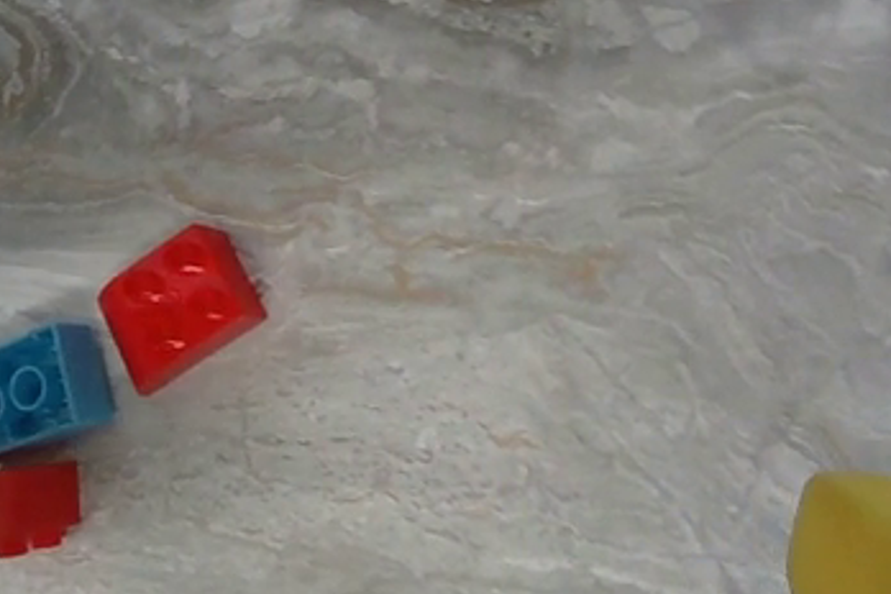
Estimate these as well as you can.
Operator: Turn this picture upside down. Is the light-blue brick at pixel <6, 400> then on the left or right of the red brick at pixel <183, 303>?
Robot: right
Operator: If the gripper were directly over the light-blue brick at pixel <6, 400> but should be over the red brick at pixel <183, 303>, which way should it shift to correct the error, left or right?
Robot: right
